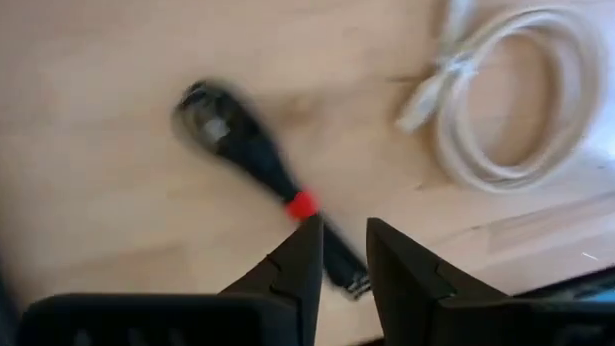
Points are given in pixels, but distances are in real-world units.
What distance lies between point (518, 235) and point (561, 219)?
0.169 ft

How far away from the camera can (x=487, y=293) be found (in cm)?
5.9

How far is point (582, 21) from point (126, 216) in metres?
0.362

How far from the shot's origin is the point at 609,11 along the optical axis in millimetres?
261

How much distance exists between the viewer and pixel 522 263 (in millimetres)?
320

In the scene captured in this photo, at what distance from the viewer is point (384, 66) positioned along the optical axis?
231mm

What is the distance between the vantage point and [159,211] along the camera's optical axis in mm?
224

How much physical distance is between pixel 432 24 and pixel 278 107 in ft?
0.415

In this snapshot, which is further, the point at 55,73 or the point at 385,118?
the point at 385,118

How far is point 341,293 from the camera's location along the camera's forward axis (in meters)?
0.279

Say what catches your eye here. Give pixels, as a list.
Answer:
- black cable (249, 156)

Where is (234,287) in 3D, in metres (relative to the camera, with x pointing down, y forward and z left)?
(0.022, 0.063, 0.014)

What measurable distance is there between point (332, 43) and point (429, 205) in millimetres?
155

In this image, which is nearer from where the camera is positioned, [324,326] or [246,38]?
[246,38]

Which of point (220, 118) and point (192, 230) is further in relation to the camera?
point (192, 230)

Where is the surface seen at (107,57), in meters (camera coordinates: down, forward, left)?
(-0.068, 0.192, 0.118)

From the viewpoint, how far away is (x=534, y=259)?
323mm

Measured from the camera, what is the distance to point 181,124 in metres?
0.207
